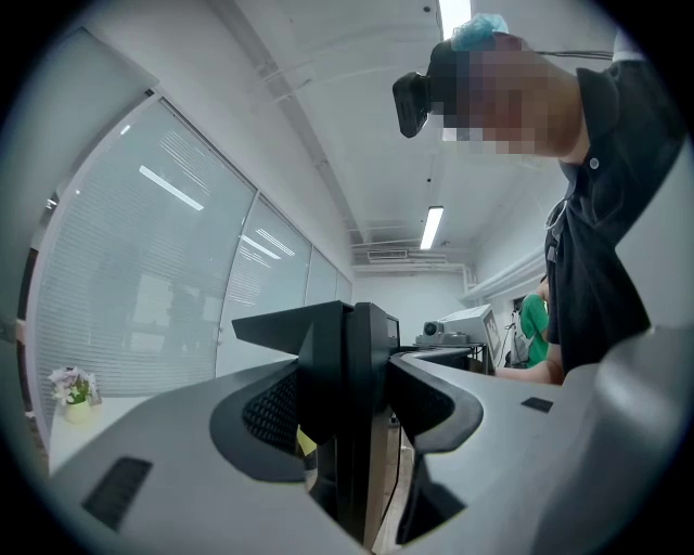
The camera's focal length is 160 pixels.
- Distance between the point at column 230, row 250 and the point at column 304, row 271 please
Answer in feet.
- 3.4 ft
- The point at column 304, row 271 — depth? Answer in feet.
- 6.8 ft
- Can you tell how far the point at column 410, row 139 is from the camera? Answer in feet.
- 5.4 ft
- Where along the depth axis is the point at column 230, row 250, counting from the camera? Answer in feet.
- 3.6 ft
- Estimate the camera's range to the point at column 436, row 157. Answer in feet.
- 5.9 ft
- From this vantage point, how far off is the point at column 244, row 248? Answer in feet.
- 4.0 ft
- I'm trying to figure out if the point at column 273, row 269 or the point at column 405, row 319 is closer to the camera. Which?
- the point at column 273, row 269
